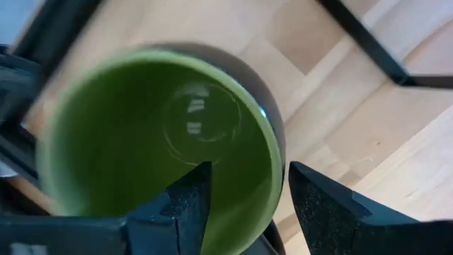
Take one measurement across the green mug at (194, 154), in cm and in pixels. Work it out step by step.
Physical span ≈ 8.3 cm
Edges: (54, 115), (282, 180)
Apparent span = √((282 - 54)² + (180 - 115)²) = 237 px
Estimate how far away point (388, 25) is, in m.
0.162
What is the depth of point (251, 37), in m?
0.169
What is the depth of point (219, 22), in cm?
16.8
